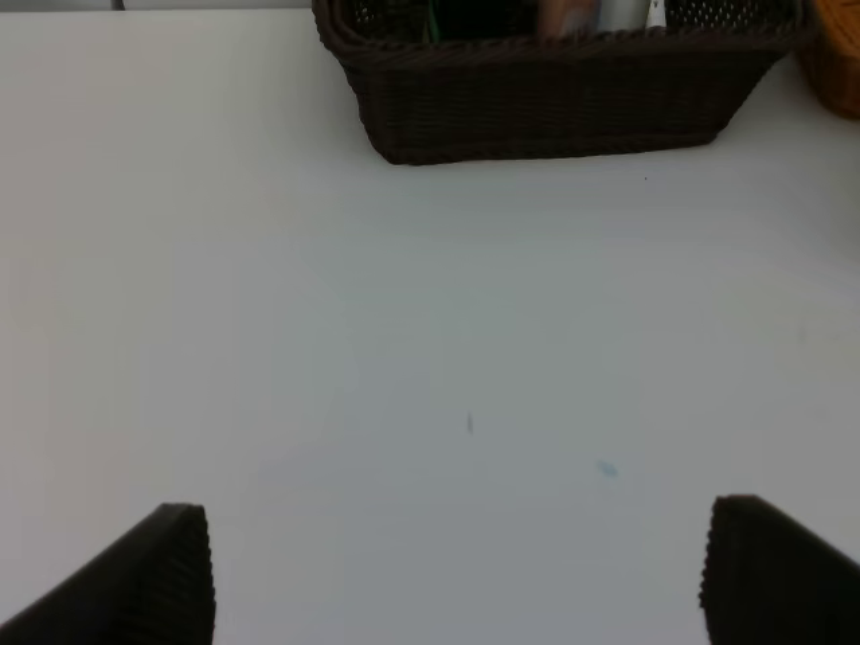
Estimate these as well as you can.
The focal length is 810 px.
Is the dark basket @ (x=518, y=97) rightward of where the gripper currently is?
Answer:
yep
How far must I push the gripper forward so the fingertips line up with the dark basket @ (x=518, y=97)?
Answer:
~0.396 m
